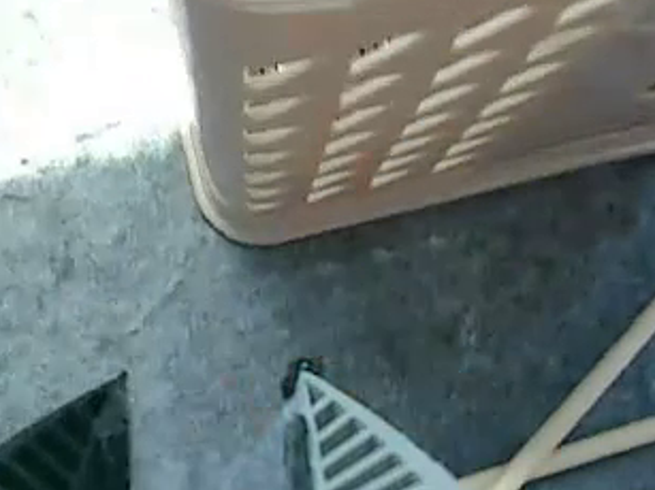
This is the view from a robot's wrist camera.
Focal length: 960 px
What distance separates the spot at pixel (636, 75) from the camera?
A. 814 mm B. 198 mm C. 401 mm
B. 198 mm
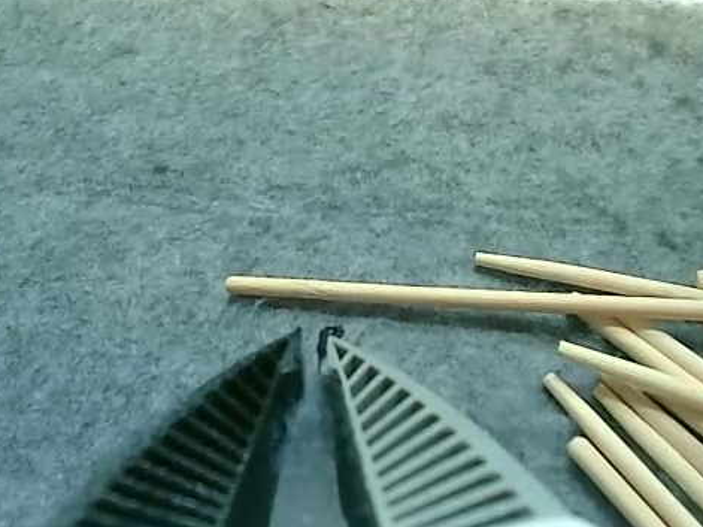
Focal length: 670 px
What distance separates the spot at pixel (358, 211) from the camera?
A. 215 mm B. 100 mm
A. 215 mm
